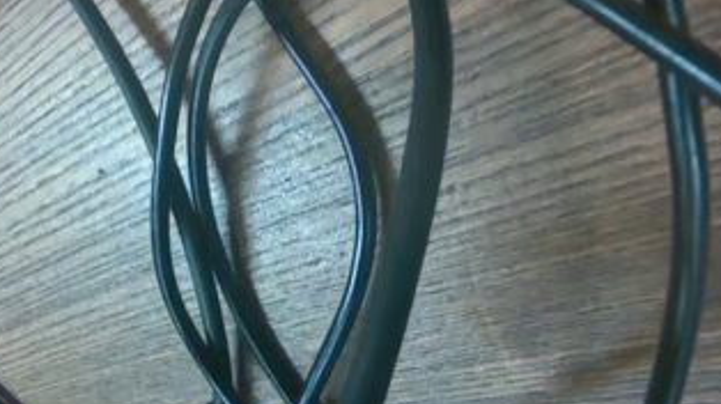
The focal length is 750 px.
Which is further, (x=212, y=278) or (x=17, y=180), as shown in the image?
(x=17, y=180)

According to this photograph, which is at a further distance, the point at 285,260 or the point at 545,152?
the point at 285,260

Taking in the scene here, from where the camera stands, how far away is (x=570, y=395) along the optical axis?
4.76 inches

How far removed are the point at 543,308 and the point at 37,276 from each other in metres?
0.12

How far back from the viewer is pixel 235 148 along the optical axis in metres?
0.14

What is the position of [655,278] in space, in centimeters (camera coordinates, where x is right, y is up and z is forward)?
(4.0, -1.1, 11.3)

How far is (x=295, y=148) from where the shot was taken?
0.440 ft

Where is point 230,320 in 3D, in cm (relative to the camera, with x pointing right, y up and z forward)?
(-2.6, -2.4, 14.8)

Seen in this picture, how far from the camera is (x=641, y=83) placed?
0.11 m

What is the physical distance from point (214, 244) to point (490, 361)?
54 mm

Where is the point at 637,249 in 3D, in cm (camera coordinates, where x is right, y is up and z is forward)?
(3.7, -0.6, 11.3)

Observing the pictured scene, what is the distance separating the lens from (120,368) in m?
0.17

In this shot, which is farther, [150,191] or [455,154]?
[150,191]

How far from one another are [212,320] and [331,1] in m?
0.07

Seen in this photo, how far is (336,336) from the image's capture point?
13.5cm

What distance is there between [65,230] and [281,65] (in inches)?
2.84

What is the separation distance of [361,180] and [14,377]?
12.1cm

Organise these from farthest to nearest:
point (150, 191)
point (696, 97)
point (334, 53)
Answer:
point (150, 191)
point (334, 53)
point (696, 97)

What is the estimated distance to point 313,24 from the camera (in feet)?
0.42

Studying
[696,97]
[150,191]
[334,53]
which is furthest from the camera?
[150,191]

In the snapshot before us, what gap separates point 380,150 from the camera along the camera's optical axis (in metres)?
0.13

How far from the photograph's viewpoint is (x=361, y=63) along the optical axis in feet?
0.41

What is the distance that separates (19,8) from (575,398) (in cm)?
13.8
